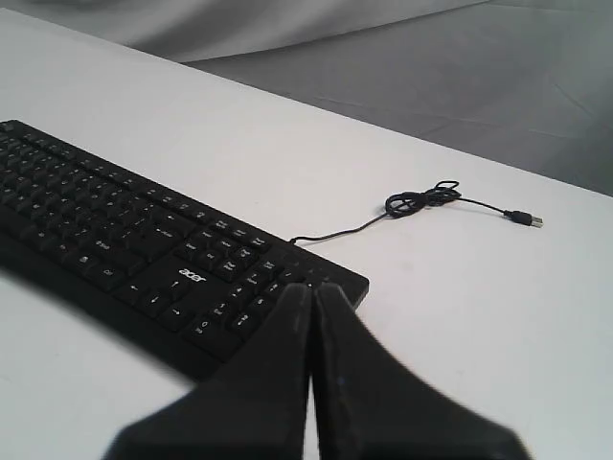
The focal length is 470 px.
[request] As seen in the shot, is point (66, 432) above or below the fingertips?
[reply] Point (66, 432) appears below the fingertips in the shot.
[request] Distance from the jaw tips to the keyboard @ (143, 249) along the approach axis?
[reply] Around 23.5 cm forward.
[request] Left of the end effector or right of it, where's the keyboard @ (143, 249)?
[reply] Left, I think.
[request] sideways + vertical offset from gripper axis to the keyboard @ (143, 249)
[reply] It's 12.5 cm left and 8.3 cm down.
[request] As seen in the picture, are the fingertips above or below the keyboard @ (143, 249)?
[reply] In the picture, the fingertips are below the keyboard @ (143, 249).
